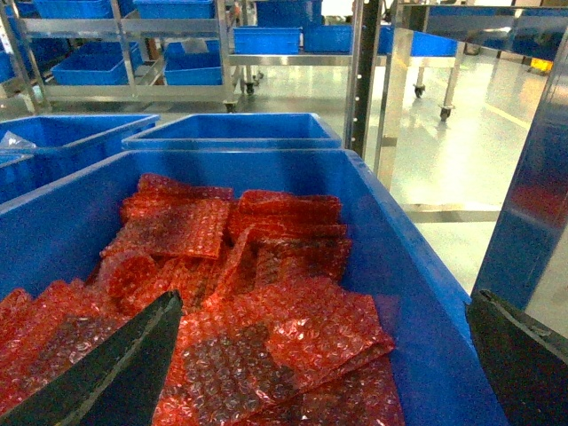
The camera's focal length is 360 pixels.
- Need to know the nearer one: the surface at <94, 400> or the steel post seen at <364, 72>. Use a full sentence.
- Comparing the surface at <94, 400> with the steel post seen at <364, 72>, the nearer to the camera is the surface at <94, 400>.
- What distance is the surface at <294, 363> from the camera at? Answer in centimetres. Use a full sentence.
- The surface at <294, 363> appears at a camera distance of 23.9 cm.
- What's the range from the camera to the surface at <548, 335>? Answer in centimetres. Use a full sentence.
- The camera is separated from the surface at <548, 335> by 8.1 cm.
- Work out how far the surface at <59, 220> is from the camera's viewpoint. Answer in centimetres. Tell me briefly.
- The surface at <59, 220> sits 36.7 cm from the camera.
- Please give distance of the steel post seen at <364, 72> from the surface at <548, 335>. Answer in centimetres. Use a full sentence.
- Taking depth into account, the steel post seen at <364, 72> and the surface at <548, 335> are 76.6 cm apart.
